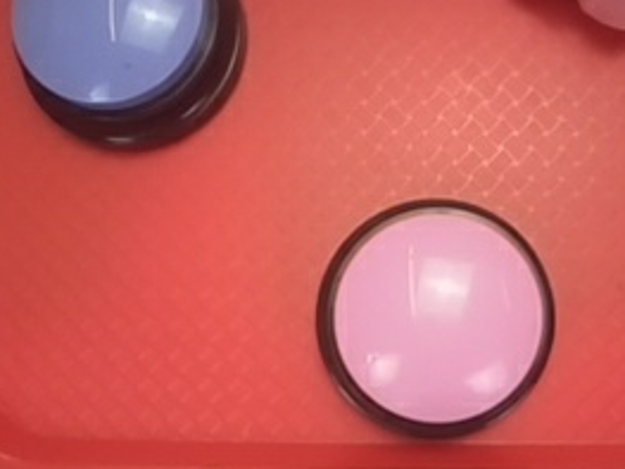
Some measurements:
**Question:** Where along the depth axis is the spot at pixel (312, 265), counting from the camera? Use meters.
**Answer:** 0.301 meters from the camera.

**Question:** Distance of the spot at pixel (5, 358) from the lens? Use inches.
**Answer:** It's roughly 12.2 inches from the lens.

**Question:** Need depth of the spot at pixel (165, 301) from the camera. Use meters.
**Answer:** I'd say 0.306 meters.

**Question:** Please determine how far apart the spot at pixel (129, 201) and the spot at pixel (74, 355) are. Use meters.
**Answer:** Approximately 0.062 meters.

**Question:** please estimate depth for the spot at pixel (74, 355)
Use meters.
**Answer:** Estimated at 0.307 meters.

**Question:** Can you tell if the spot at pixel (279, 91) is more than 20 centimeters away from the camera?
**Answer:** Yes.

